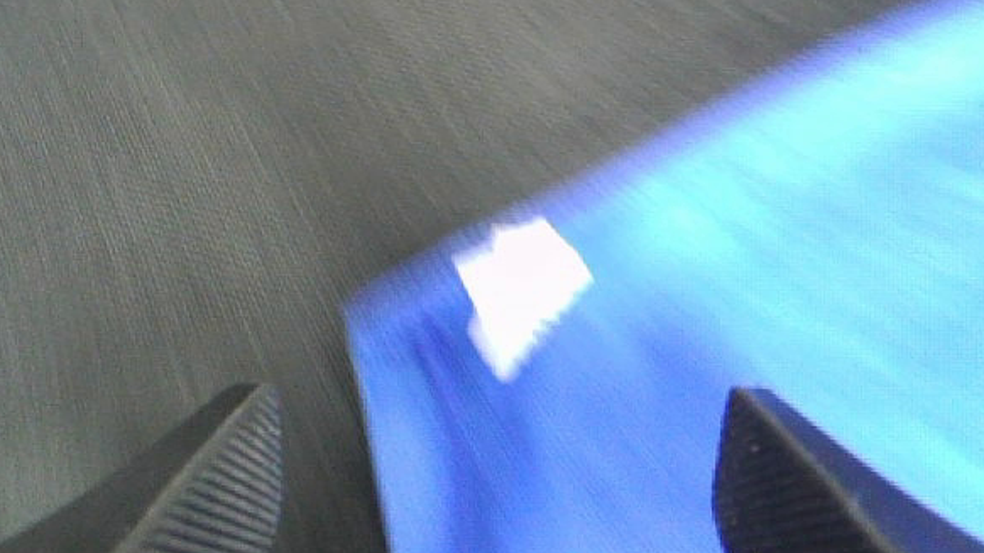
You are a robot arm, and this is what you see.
What side-to-side motion aligns the claw with the tag at (519, 290)? Reply in plain English.

About 0.5 centimeters to the right.

Along the line the hand is pointing, how far ahead of the fingertips does the tag at (519, 290) lie? Reply in plain English.

I'd say 7.9 centimeters.

